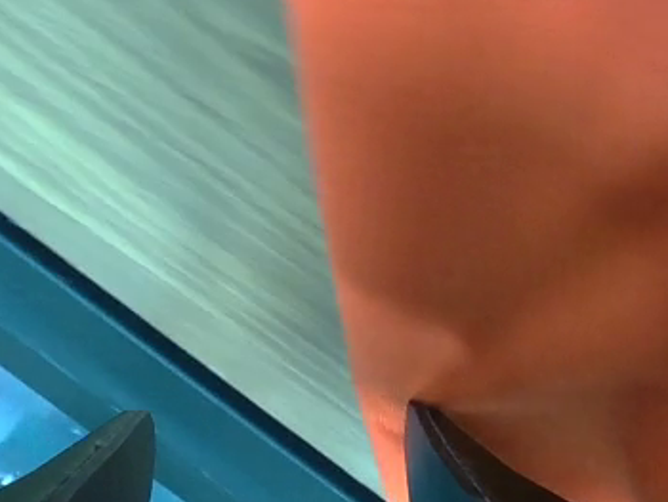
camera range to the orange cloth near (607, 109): 8.3 cm
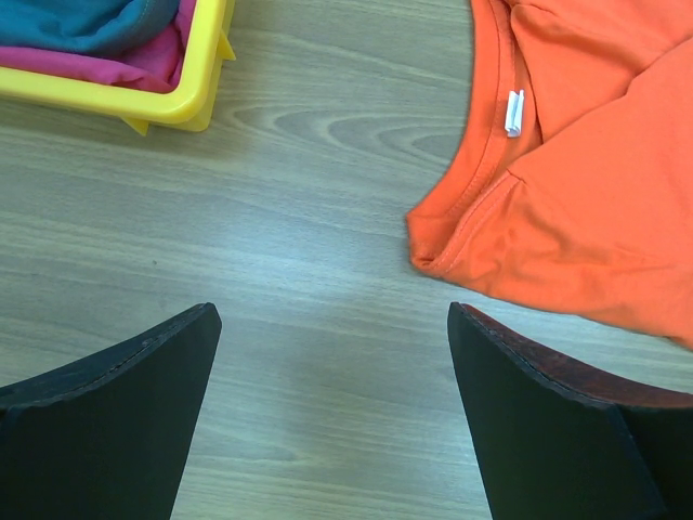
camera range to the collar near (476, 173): 27.6 cm
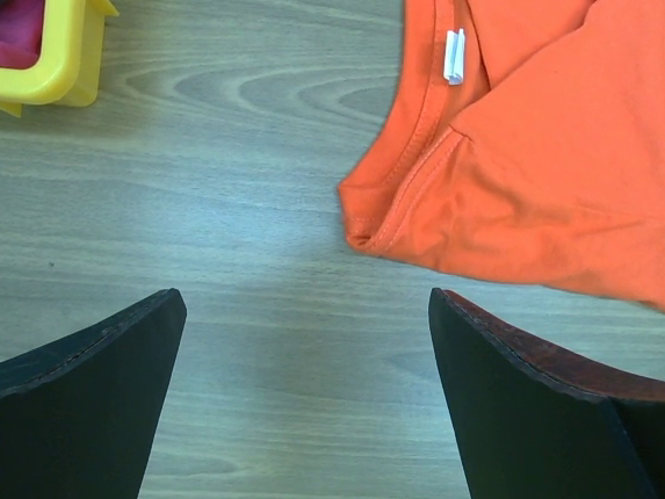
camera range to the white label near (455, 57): 24.2 cm
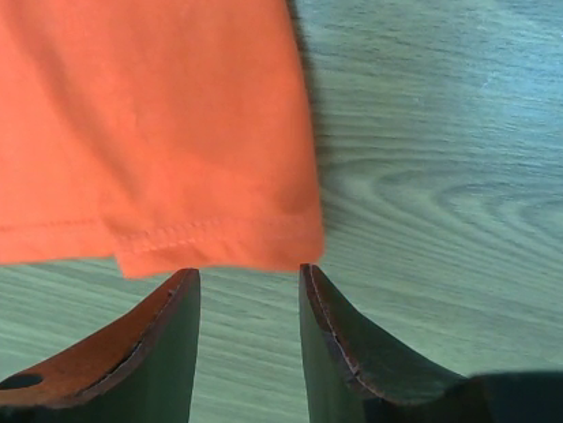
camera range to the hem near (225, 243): 18.3 cm
